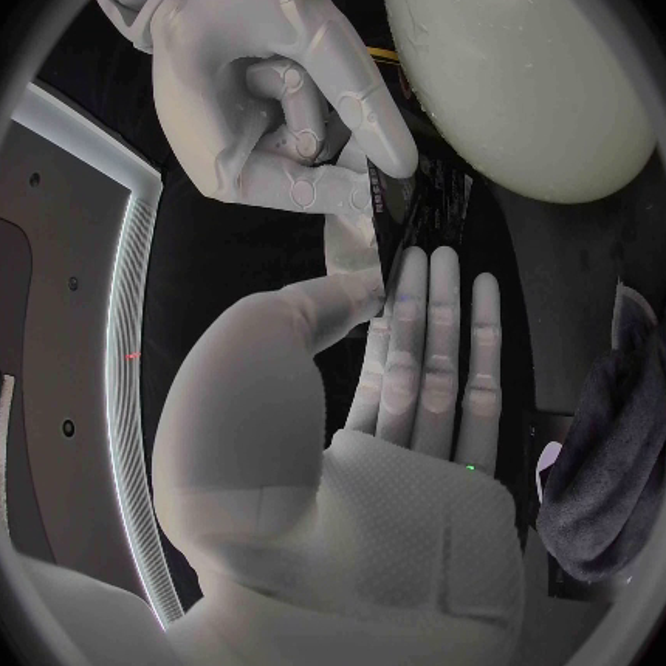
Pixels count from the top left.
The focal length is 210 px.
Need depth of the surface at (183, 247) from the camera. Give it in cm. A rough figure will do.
83
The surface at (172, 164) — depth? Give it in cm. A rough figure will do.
96
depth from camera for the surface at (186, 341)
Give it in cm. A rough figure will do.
77
